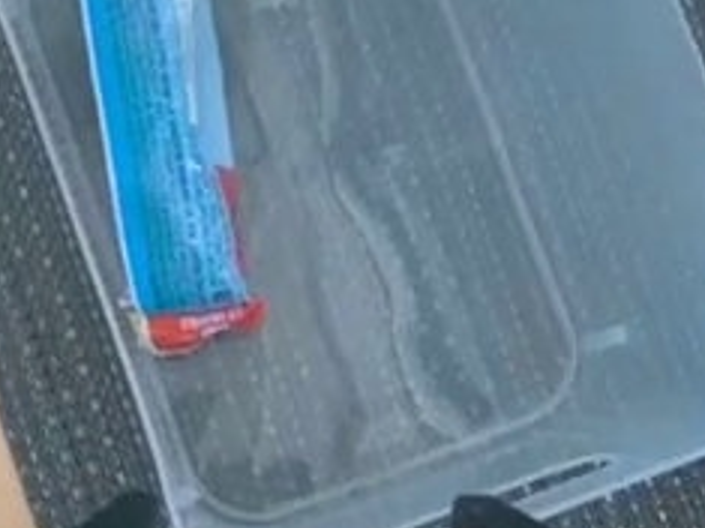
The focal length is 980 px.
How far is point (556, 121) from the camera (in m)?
0.282
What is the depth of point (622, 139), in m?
0.283
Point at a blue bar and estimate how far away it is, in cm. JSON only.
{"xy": [166, 109], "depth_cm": 23.9}
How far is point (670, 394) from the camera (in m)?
0.279
